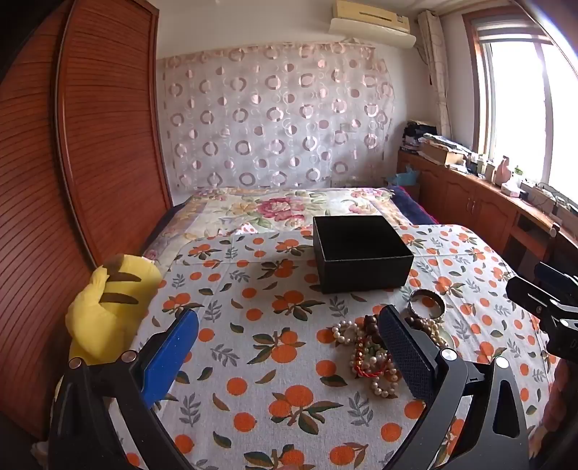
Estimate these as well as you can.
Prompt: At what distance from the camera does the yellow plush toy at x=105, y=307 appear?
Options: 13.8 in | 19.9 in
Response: 13.8 in

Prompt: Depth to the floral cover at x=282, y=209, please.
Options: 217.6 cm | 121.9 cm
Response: 121.9 cm

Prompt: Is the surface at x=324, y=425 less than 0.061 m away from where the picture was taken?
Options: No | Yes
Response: No

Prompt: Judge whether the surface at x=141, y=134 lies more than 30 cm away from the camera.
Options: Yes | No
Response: Yes

